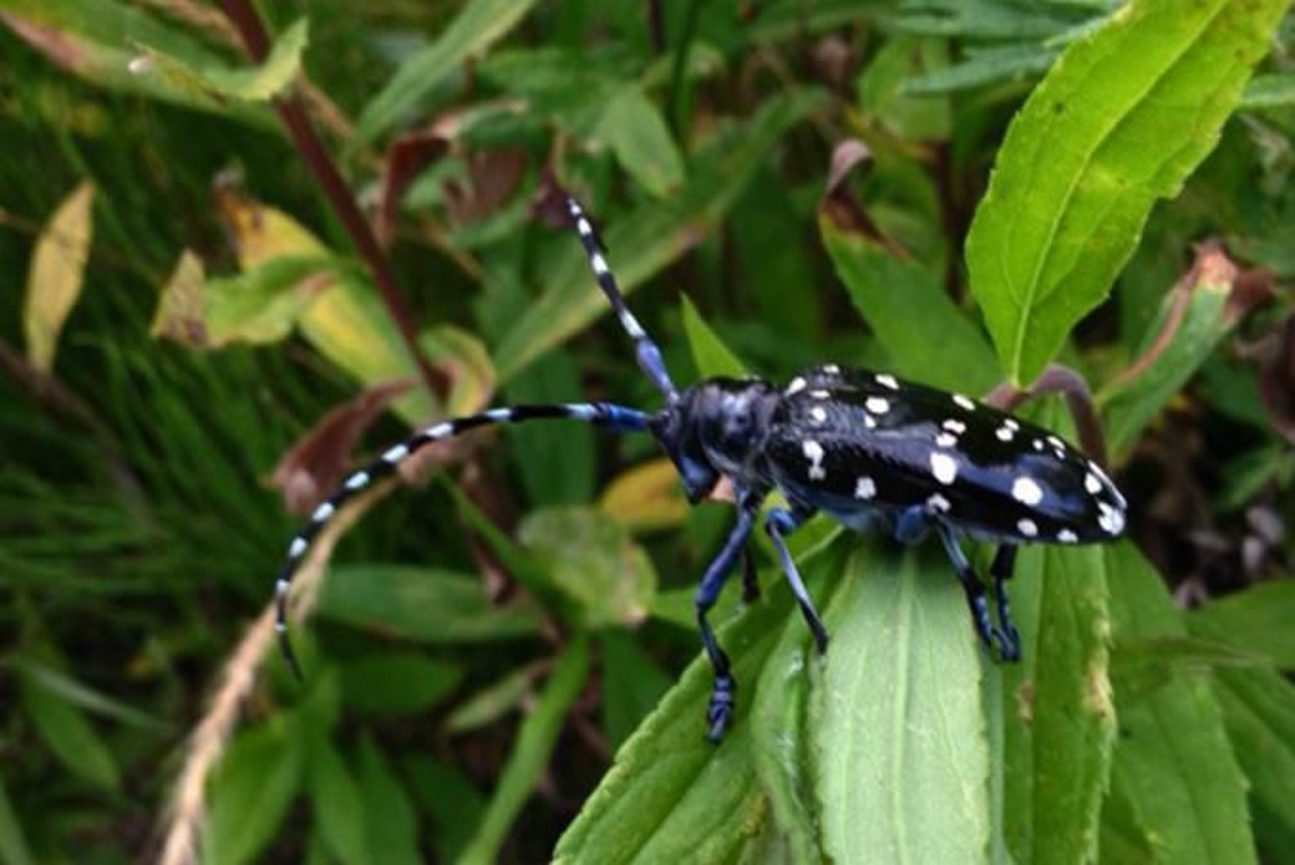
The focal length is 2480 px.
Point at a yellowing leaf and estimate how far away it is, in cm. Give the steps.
Location: (58, 275)
Opposite edges: (33, 364), (82, 183)
Size in the image = √((82 - 33)² + (364 - 183)²) = 188 px
Real size ≈ 2.5 cm
Depth = focal length × real size / size in the image = 2480 × 2.5 / 188 = 33.0 cm
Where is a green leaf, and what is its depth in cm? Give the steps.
Location: (654, 231)
Opposite edges: (501, 364), (821, 94)
Size in the image = √((821 - 501)² + (364 - 94)²) = 419 px
Real size ≈ 5.0 cm
Depth = focal length × real size / size in the image = 2480 × 5.0 / 419 = 29.6 cm
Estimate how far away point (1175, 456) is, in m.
0.29
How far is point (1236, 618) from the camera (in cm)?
25.9
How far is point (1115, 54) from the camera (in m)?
0.20
